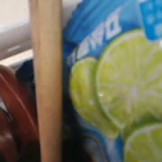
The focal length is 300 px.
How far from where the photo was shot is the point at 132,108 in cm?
7.0

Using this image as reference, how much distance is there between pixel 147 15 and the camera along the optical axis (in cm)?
6.3

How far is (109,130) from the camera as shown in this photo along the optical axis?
77 millimetres

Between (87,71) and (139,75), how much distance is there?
0.01 metres

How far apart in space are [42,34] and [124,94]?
2.4 cm

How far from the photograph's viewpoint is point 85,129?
86 mm

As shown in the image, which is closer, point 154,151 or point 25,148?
point 154,151

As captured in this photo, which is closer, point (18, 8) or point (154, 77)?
point (154, 77)

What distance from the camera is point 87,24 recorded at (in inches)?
3.05

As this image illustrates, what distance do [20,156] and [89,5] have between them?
55 millimetres

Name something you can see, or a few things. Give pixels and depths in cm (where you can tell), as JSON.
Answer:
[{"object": "chopsticks", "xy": [45, 63], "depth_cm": 7.4}, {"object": "dark red spoon", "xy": [19, 105]}]

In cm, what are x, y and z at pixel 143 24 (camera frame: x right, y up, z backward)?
(1.2, 1.1, -6.4)

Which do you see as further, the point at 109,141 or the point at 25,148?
the point at 25,148

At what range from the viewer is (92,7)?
7.5cm

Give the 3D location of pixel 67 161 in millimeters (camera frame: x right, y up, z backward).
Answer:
(-4, -26, -97)

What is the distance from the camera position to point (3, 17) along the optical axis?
0.18 meters

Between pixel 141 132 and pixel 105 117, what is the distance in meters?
0.01

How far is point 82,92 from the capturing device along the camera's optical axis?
3.18 inches
